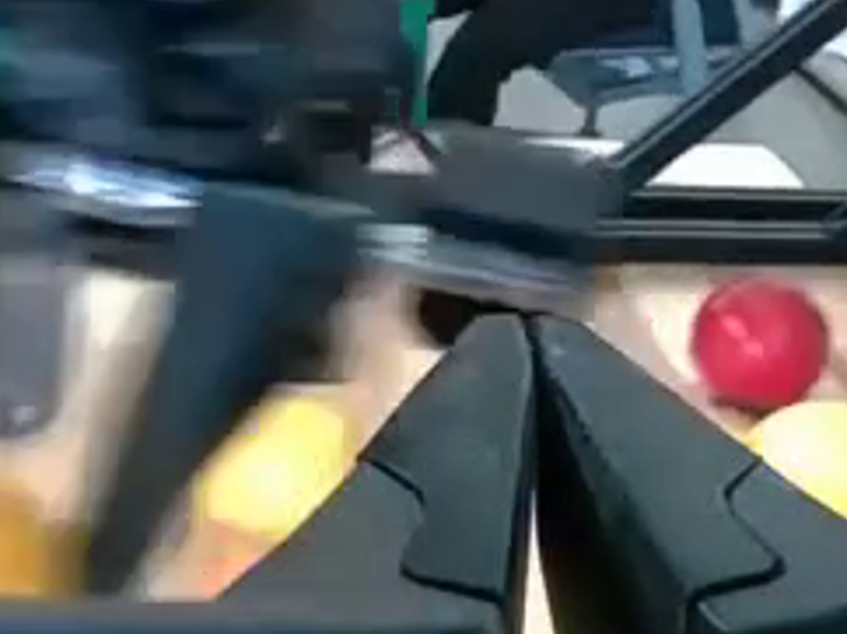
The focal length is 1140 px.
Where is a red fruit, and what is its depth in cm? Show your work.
Position in the image: (757, 327)
Opposite edges: (691, 346), (827, 346)
Span in pixels = 827 - 691 = 136 px
Physical span: about 6.6 cm
Distance from the camera = focal length * physical span / span in pixels = 1140 * 6.6 / 136 = 55.3 cm
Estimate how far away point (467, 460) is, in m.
0.073
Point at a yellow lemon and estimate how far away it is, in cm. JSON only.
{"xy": [827, 446], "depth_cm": 48.1}
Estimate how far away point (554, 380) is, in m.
0.089
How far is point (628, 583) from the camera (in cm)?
7.1
